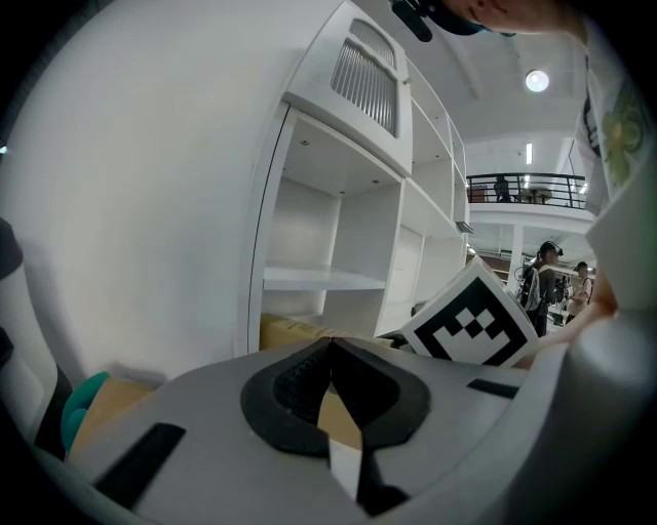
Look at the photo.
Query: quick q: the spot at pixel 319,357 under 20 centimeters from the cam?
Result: yes
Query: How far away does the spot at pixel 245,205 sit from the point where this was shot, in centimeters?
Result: 16.6 centimeters
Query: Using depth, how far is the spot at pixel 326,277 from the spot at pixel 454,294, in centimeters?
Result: 21.6 centimeters
